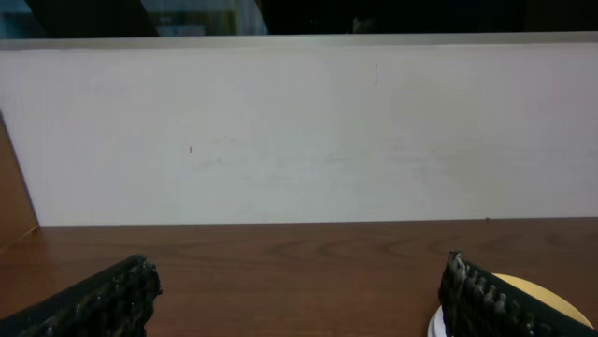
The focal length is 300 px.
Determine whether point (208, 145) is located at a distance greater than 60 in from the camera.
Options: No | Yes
No
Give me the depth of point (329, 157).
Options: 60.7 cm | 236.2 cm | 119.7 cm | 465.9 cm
60.7 cm
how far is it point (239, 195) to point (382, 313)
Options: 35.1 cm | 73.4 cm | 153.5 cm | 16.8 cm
35.1 cm
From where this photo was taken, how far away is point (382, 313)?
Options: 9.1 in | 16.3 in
16.3 in
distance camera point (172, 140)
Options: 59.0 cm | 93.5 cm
59.0 cm
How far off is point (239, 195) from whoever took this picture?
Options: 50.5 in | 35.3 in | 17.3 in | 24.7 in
24.7 in
